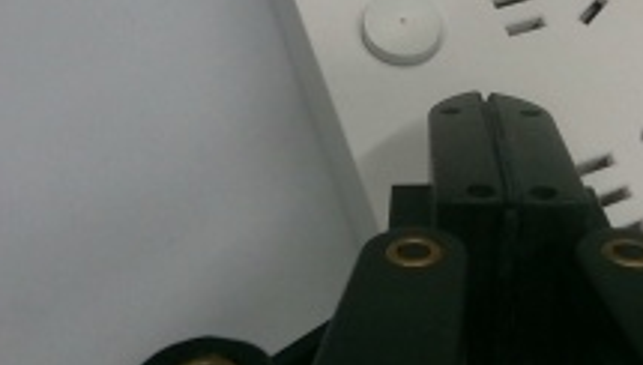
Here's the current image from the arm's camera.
Q1. Is the point at (500, 100) more remote from the camera than the point at (237, 43)?
A1. No

Q2. From the round button at (402, 25), how far is the point at (551, 330)?
A2. About 6.2 centimetres

Q3. Measure the straight-line distance from the point at (237, 43) to the point at (620, 148).
A3. About 8.9 centimetres

Q4. How far does the camera sit from the point at (620, 148)?
A4. About 10.6 centimetres

Q5. Give the depth of the round button at (402, 25) relative to the camera.
A5. About 11.6 centimetres

